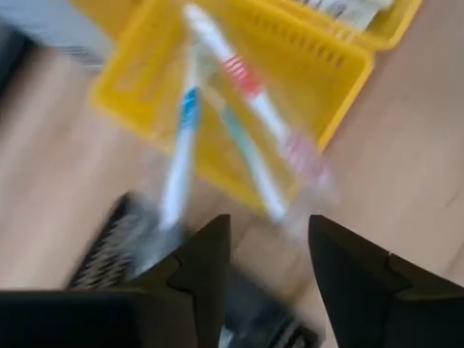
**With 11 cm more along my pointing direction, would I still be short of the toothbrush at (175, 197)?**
no

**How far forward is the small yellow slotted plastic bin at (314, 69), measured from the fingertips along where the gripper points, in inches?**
roughly 5.0 in

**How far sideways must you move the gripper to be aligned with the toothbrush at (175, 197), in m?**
left: 0.049 m

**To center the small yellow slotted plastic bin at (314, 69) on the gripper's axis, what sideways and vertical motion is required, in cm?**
right: 3.8 cm / up: 5.2 cm

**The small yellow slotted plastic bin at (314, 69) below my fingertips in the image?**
no

